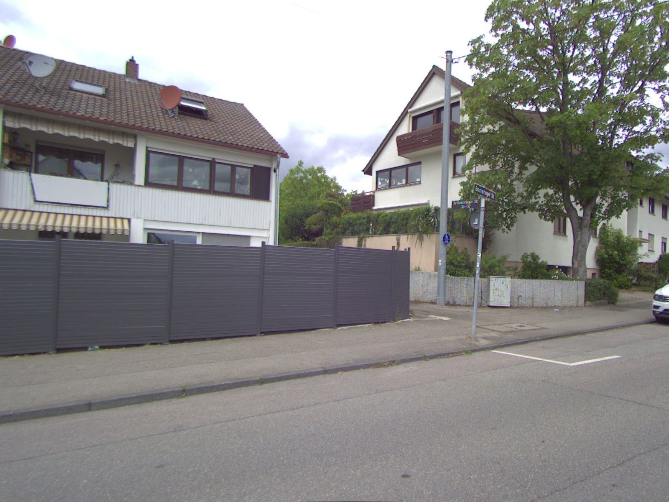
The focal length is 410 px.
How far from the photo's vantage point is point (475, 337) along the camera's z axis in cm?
853

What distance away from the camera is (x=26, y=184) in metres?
12.8

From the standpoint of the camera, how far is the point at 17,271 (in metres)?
6.98

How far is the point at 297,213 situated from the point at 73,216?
46.6ft

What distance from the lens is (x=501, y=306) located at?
13950 mm

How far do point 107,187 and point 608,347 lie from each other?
14.6 meters

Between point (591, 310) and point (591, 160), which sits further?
point (591, 160)

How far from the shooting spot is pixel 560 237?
2232 cm

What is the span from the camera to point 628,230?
2756 cm

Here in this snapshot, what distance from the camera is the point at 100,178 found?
1365 cm

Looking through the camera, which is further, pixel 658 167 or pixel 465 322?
pixel 658 167

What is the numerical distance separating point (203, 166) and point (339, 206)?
8002mm

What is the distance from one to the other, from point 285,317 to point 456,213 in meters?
10.0

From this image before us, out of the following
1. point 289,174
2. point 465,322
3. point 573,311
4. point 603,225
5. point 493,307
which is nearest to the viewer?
point 465,322

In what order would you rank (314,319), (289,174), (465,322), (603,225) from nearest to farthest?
(314,319), (465,322), (603,225), (289,174)

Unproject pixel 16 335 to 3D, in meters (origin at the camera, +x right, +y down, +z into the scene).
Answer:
(-5.17, 1.33, 6.93)

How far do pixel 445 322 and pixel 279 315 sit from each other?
4.22 meters

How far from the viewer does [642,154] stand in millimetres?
13447

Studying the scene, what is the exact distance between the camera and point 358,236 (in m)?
21.0

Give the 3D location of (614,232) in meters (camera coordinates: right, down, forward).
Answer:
(17.12, -1.06, 24.41)

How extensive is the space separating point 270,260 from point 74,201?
8.42m

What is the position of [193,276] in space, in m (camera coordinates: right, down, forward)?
(-2.77, 0.48, 8.26)

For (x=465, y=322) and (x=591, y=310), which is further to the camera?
(x=591, y=310)
